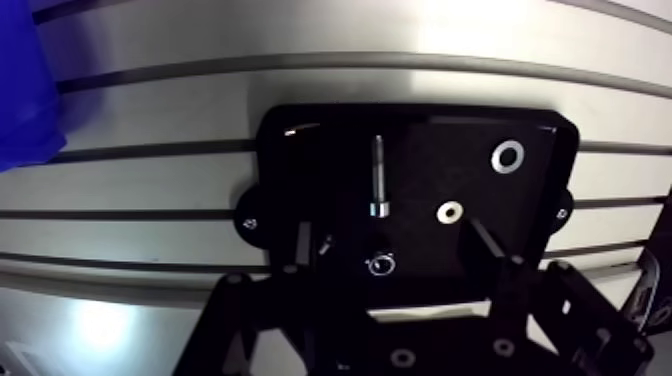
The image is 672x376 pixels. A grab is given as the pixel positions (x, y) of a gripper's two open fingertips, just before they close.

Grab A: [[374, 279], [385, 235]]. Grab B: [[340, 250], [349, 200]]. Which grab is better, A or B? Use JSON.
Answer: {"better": "A", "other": "misses"}

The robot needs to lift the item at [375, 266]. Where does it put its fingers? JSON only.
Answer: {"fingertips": [[350, 264], [409, 251]]}

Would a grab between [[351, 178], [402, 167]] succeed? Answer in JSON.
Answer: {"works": true}

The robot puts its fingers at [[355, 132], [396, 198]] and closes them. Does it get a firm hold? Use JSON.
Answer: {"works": false, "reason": "slips"}

